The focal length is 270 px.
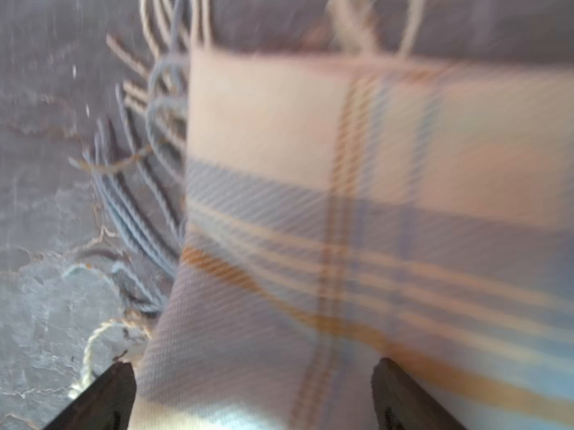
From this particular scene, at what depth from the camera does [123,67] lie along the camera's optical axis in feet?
0.506

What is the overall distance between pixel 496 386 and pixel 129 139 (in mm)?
188

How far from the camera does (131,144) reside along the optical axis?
0.149 metres

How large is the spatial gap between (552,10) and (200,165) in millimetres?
138

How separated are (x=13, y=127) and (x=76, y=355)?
158 mm

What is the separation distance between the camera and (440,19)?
0.120m

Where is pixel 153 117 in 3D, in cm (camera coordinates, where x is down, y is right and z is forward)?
(-5.1, -7.5, 14.7)

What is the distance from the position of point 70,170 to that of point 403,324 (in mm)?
198

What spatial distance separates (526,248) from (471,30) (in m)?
0.081

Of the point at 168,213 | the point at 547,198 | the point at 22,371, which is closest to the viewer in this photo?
the point at 547,198

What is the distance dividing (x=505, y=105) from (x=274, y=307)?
0.096 metres

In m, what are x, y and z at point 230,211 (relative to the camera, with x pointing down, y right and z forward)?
(-0.001, -0.023, 0.106)

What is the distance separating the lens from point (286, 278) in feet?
0.351

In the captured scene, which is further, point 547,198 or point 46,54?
point 46,54

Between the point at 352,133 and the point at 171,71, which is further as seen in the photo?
the point at 171,71

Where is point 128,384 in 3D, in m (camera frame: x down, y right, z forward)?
(0.053, -0.053, 0.086)

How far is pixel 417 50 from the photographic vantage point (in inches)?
4.77

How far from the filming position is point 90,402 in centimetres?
6.7

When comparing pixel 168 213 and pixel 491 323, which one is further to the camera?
pixel 168 213

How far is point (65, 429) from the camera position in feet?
0.193

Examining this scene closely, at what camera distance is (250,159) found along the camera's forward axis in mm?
101

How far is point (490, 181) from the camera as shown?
92mm

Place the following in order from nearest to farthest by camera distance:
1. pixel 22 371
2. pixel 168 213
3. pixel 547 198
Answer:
pixel 547 198, pixel 168 213, pixel 22 371
